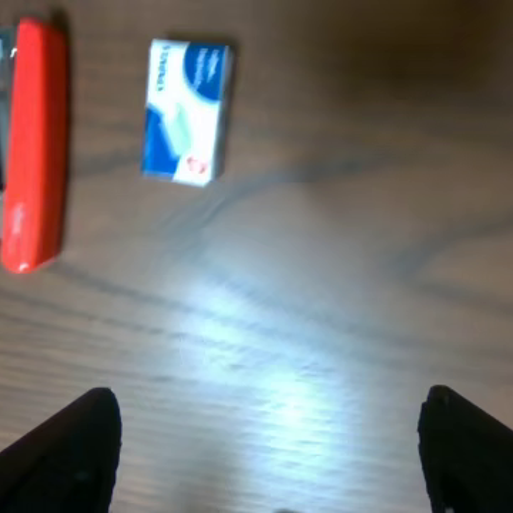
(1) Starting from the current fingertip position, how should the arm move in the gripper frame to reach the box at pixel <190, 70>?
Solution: 3.0 centimeters to the left, then 6.2 centimeters up, then 11.7 centimeters forward
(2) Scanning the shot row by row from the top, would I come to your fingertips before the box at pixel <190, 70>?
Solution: no
